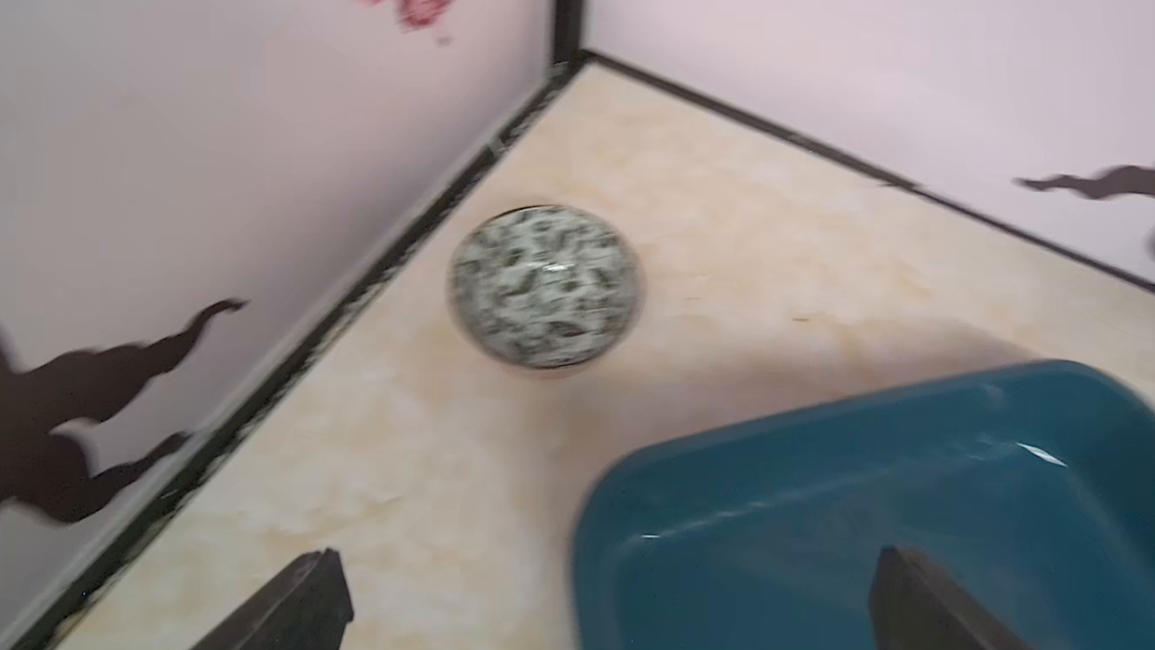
Let me know whether the patterned bowl exceeds 0.08 m in width.
A) No
B) Yes
-> B
Tell me how far into the scene the patterned bowl sits, measured from the camera.
A) 0.210 m
B) 0.395 m
C) 0.060 m
D) 0.112 m
-> B
Could you estimate how far the dark blue rectangular plastic tray is from the camera?
A) 0.609 m
B) 0.213 m
C) 0.360 m
-> C
